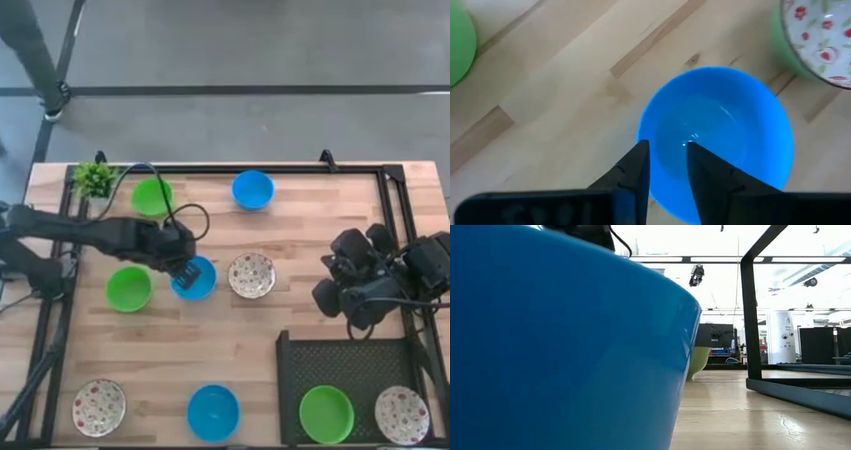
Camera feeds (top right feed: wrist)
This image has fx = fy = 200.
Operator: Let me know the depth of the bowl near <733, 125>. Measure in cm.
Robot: 19.3
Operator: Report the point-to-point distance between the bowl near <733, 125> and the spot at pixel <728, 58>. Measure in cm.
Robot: 6.6
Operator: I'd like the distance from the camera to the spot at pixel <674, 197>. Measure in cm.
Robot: 16.3
